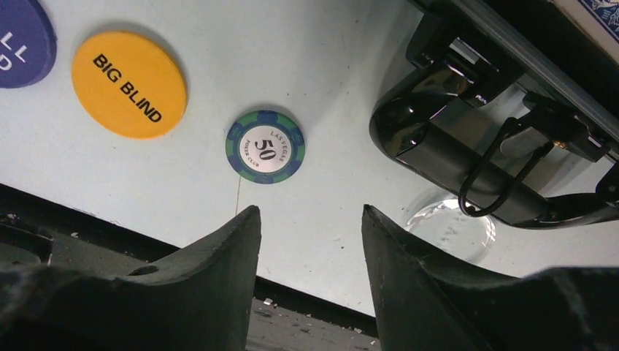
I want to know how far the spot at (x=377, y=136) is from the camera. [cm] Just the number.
14.7
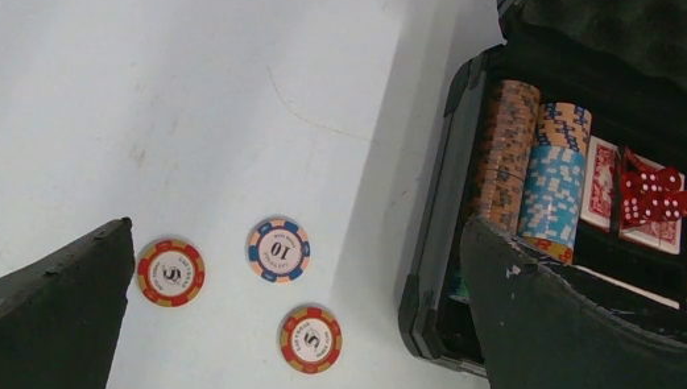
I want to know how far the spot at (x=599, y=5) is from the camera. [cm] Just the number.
37.7
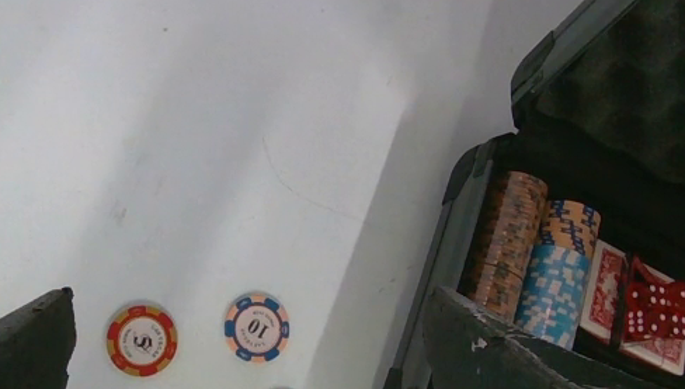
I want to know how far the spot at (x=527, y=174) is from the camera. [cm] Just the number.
41.5
